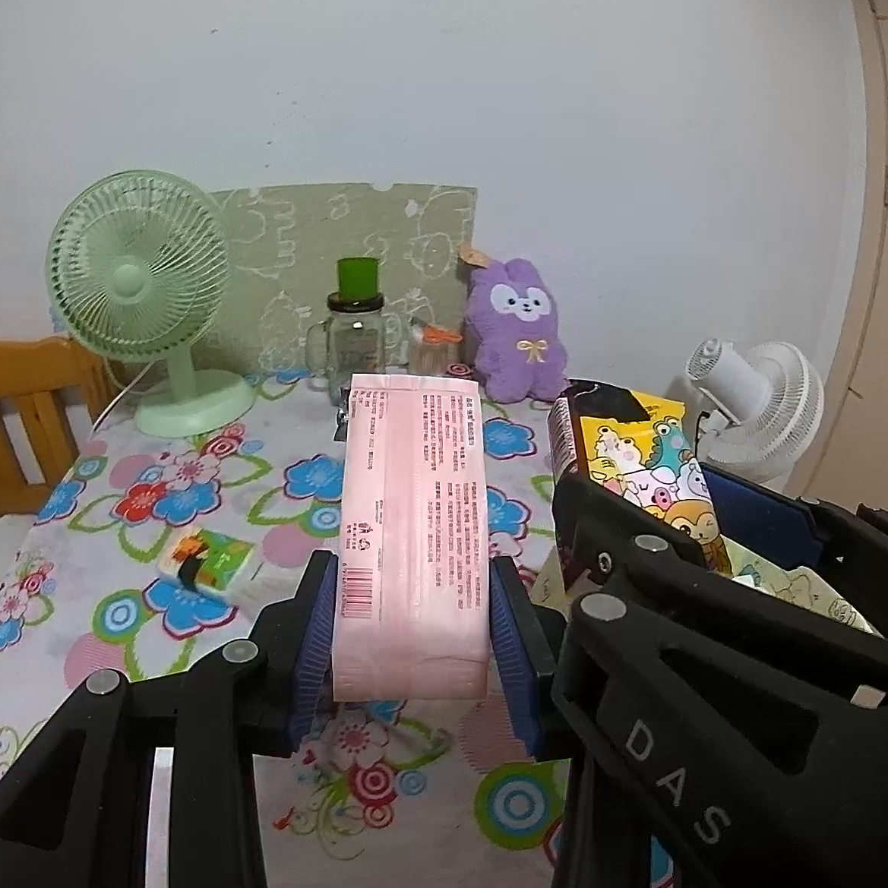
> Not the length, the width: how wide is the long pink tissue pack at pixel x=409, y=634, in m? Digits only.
0.037
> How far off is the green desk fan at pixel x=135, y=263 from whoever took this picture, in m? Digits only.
0.380
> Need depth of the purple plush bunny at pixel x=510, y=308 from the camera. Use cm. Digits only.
61.8
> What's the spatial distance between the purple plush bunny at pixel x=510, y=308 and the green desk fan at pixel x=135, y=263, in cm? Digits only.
47.5
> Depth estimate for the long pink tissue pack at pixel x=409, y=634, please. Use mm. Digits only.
107
